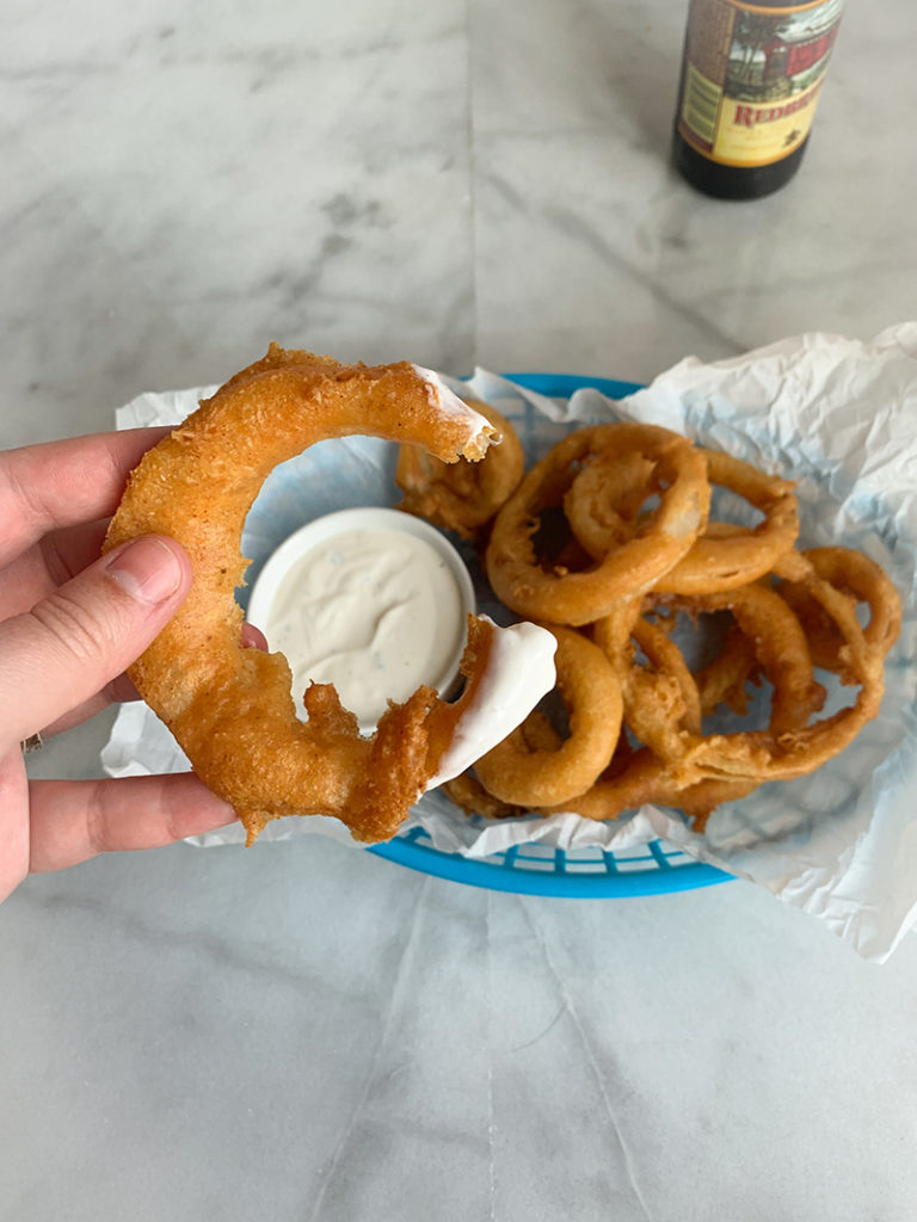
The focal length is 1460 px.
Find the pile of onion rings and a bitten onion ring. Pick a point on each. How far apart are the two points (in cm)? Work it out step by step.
Pile of onion rings: pixel (634, 615), depth ≈ 41.5 cm
Bitten onion ring: pixel (208, 623), depth ≈ 33.8 cm
Difference across the image ≈ 10.8 cm
Depth difference = 41.5 - 33.8 = 7.7 cm
Straight-line distance = sqrt(difference across the image^2 + depth difference^2) = sqrt(10.8^2 + 7.7^2) = 13.3 cm
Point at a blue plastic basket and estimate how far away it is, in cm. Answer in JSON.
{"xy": [560, 862], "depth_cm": 40.6}
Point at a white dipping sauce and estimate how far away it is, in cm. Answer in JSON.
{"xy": [367, 619], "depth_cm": 42.1}
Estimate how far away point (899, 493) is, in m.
0.424
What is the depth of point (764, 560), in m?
0.406
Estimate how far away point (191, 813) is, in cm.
37.7
